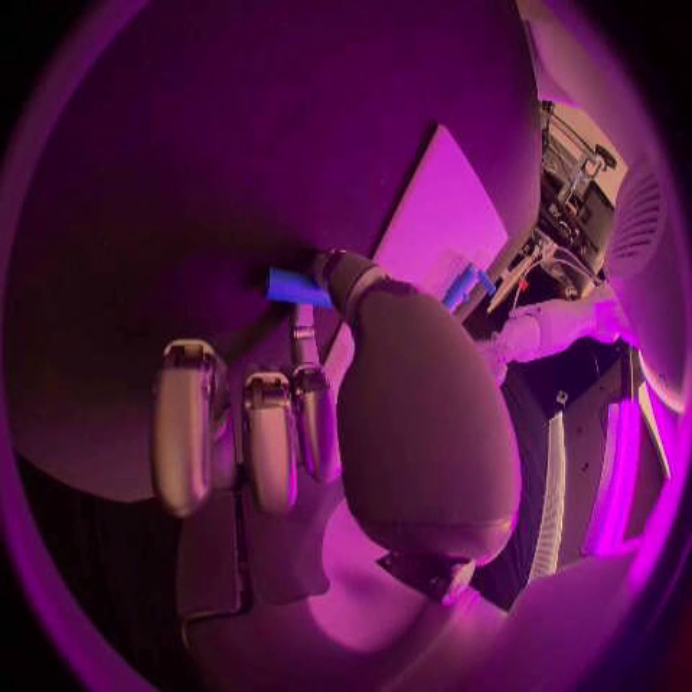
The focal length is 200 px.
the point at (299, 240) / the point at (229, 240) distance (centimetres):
3.8
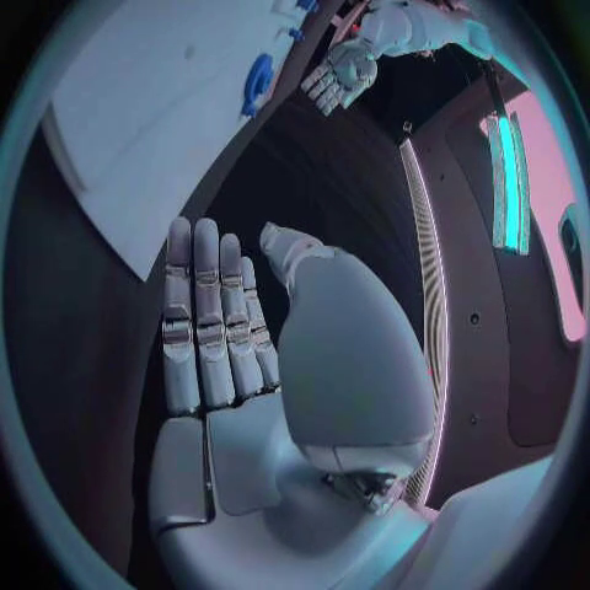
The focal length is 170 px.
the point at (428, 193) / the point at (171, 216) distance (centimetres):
253.2
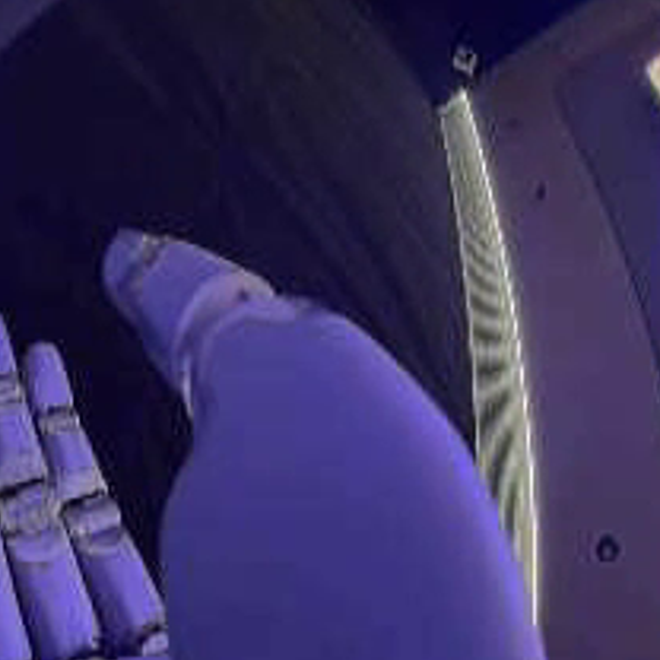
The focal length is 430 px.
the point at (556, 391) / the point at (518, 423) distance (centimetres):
19.3
